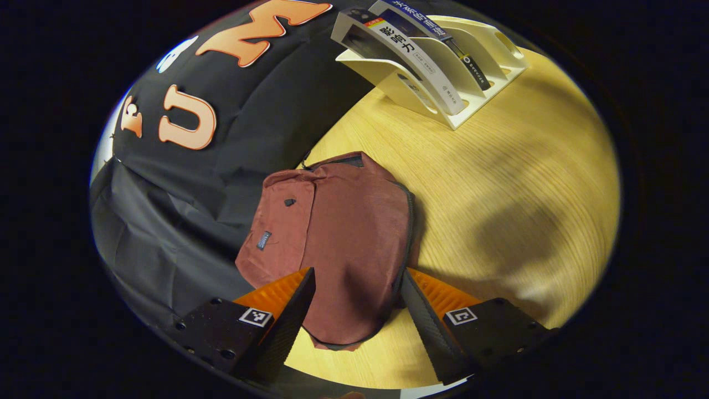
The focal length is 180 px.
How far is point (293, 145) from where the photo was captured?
584 mm

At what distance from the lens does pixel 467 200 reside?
0.168m

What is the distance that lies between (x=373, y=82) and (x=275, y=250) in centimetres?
41.2

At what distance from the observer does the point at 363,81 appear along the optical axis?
45.1 cm

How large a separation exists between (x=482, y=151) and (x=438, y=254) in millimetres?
152

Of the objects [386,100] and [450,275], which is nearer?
[450,275]

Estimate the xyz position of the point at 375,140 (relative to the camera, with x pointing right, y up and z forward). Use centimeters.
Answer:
(4.7, 14.9, 34.5)

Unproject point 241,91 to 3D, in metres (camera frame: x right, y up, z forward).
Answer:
(-0.335, 0.384, 0.346)

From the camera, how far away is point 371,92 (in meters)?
0.478

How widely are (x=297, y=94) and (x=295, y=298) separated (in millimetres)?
574

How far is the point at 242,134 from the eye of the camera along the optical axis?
1.568 ft

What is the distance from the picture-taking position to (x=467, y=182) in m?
0.174

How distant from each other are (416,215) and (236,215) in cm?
72.6

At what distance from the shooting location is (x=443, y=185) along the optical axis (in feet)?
0.648

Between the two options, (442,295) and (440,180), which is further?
(440,180)

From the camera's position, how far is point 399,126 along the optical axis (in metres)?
0.308

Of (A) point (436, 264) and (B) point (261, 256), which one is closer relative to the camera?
(A) point (436, 264)

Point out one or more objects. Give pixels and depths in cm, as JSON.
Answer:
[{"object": "dark red schoolbag", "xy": [338, 232], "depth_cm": 21.1}]
